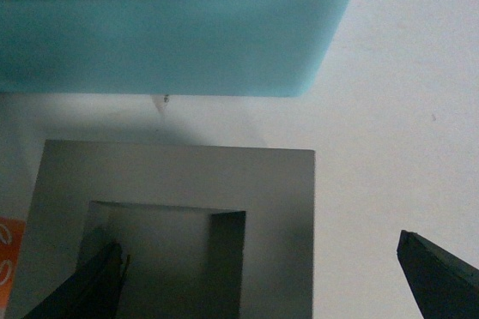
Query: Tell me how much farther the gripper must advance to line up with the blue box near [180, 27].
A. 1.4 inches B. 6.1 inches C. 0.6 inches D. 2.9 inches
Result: D. 2.9 inches
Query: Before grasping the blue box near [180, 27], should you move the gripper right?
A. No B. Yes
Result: A. No
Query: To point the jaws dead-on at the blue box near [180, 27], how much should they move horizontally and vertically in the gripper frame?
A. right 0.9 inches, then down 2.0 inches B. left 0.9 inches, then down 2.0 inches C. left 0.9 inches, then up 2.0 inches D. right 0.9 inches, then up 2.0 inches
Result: C. left 0.9 inches, then up 2.0 inches
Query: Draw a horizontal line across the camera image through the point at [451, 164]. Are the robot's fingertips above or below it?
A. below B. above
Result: A. below
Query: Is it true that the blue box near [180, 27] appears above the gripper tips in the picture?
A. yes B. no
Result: A. yes
